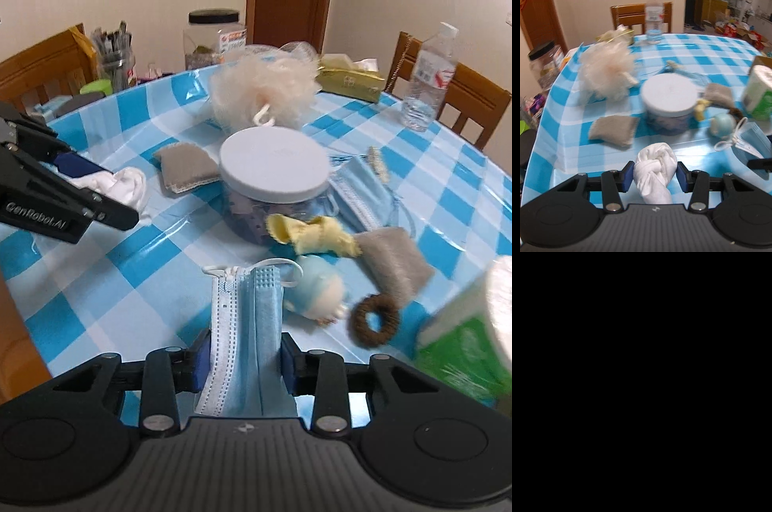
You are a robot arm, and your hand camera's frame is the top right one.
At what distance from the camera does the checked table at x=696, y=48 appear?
47.5 centimeters

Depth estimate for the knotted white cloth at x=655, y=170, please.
13.3 centimeters

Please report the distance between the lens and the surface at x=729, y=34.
234.0 centimeters

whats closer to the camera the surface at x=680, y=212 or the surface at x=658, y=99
the surface at x=680, y=212

